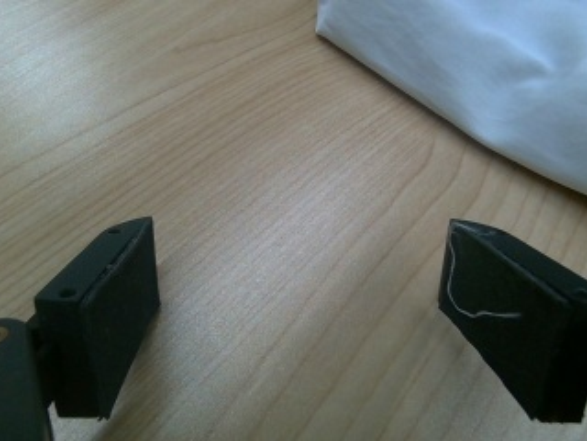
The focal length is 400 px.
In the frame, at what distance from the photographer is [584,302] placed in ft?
0.205

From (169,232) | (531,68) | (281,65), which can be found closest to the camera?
(169,232)

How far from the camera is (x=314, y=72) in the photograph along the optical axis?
0.152 m

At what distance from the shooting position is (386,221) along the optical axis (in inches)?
4.81

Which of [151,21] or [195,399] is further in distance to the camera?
[151,21]

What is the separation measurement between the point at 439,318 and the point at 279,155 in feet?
0.221

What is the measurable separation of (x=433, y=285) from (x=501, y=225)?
0.032 m

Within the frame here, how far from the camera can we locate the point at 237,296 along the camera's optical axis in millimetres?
105

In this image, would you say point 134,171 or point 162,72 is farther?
point 162,72

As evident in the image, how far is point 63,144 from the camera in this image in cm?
12.2

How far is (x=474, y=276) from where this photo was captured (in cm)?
8.3

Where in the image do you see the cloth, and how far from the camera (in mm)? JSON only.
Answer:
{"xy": [509, 83], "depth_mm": 134}

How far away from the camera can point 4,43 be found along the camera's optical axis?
142mm

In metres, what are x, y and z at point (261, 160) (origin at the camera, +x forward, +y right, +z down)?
(0.128, -0.011, -0.019)

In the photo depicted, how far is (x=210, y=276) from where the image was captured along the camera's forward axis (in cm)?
10.7

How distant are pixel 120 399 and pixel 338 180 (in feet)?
0.281

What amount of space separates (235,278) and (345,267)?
0.031 m

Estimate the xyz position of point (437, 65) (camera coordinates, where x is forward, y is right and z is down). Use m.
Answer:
(0.138, 0.048, -0.053)
